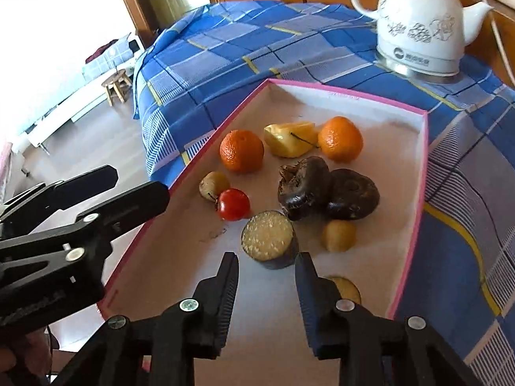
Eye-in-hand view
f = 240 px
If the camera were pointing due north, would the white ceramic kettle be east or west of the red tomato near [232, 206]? east
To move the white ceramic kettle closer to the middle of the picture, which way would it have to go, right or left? left
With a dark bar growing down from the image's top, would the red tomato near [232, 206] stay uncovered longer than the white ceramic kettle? yes
